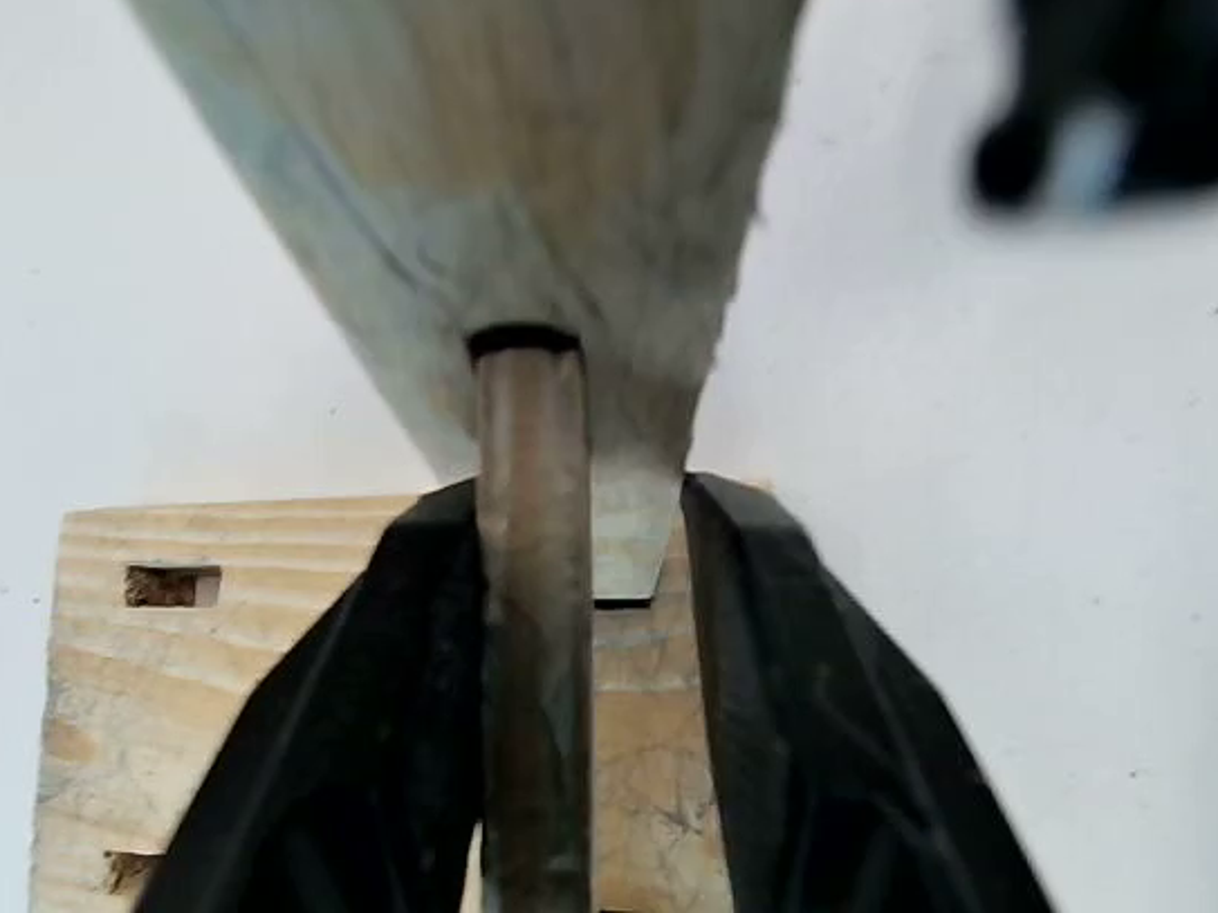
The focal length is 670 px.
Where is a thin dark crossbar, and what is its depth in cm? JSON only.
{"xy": [532, 575], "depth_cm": 7.3}
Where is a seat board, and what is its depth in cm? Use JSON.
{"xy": [135, 703], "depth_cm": 17.0}
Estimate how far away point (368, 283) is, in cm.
6.8
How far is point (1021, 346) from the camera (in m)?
0.183
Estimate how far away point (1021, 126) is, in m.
0.191
